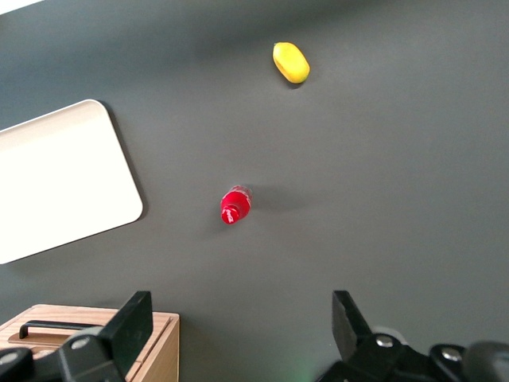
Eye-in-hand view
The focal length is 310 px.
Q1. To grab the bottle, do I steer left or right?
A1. left

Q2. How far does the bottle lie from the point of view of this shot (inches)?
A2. 20.6

